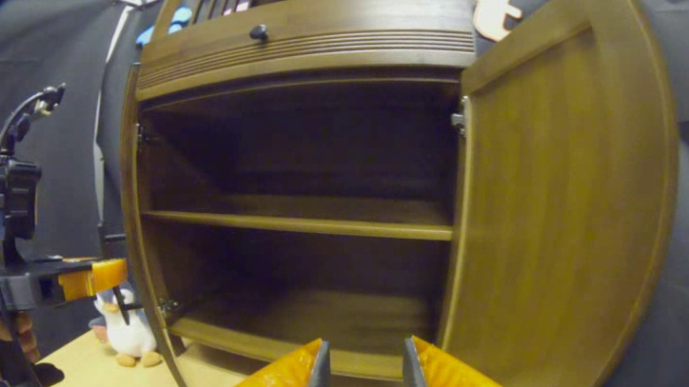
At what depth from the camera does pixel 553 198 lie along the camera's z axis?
0.517 feet

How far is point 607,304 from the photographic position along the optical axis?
3.71 inches

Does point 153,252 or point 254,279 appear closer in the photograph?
point 153,252

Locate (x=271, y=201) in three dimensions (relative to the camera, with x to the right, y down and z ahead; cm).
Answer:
(-14.4, 1.5, 58.8)

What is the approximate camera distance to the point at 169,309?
53.3cm

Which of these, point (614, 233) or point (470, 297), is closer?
point (614, 233)

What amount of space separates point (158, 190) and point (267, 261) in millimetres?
408

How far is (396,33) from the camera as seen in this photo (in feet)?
1.095

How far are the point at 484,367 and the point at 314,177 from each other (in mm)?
614

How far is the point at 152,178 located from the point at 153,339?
41.6 cm

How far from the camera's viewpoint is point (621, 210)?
0.312 ft

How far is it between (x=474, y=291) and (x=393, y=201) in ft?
1.052

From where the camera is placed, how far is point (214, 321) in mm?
568

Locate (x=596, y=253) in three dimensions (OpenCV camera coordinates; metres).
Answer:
(0.126, 0.030, 0.111)

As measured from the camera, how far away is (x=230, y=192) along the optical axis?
81.7cm

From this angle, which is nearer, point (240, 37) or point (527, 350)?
point (527, 350)

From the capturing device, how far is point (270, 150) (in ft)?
2.553
